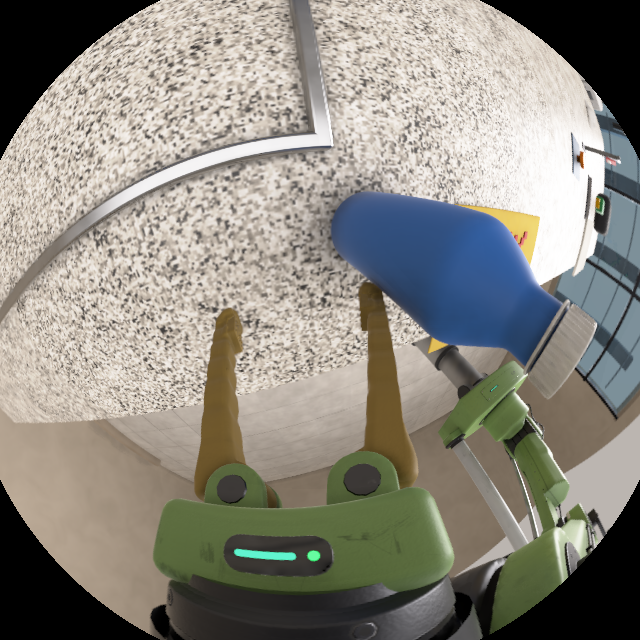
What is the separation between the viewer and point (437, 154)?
0.595 ft

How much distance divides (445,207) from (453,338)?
72 mm

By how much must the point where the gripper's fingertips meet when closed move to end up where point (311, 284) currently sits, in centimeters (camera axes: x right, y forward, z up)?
(0.8, 6.6, 3.0)

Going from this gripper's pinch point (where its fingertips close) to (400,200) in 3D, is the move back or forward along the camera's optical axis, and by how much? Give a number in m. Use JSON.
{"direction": "back", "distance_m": 0.047}

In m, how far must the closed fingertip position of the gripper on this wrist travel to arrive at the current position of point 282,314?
0.082

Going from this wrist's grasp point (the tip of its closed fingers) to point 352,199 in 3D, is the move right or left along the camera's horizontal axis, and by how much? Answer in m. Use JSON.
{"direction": "right", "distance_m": 0.048}

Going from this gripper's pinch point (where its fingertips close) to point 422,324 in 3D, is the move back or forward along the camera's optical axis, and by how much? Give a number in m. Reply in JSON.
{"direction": "back", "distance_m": 0.062}

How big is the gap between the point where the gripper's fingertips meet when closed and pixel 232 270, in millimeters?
88

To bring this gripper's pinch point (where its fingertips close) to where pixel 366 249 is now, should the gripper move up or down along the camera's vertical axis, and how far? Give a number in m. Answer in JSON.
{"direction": "up", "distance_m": 0.040}

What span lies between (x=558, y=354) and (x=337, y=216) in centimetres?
19.6

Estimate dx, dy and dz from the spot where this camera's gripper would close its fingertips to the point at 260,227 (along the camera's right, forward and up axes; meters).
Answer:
(-0.040, 0.016, 0.079)

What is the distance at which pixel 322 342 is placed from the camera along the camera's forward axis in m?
0.292

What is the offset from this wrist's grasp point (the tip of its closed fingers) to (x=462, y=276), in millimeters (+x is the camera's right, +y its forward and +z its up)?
(79, -94, 9)

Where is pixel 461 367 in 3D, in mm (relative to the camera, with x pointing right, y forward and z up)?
(591, 752, -198)

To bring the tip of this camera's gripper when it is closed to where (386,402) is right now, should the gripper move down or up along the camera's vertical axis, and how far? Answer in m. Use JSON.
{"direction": "down", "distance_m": 0.037}

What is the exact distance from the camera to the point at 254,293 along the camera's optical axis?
0.225 meters

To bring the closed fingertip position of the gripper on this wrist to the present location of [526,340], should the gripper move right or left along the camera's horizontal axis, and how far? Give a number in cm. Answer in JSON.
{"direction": "right", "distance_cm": 10.4}

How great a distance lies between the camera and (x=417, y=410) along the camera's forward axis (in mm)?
2955

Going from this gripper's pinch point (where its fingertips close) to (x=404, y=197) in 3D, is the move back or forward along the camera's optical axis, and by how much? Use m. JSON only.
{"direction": "back", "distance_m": 0.044}

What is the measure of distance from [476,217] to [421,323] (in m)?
0.065
